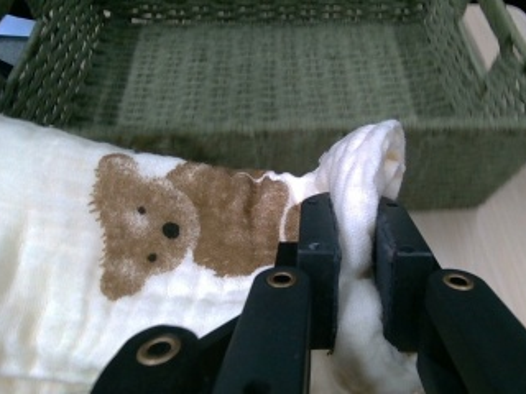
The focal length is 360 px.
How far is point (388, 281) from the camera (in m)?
0.07
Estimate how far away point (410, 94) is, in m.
0.38
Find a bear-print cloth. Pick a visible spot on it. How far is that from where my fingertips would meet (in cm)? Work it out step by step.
Where the fingertips would meet: at (341, 217), depth ≈ 11.2 cm
Bear-print cloth: at (212, 210), depth ≈ 8.8 cm
Ahead = object depth - fingertip depth = 8.8 - 11.2 = -2.4 cm
Right of the fingertips ≈ -3.4 cm
Down from the fingertips ≈ -0.3 cm
Distance = √(ahead² + right² + down²) = √((-2.4)² + (-3.4)² + (-0.3)²) = 4.2 cm
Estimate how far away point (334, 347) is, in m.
0.08
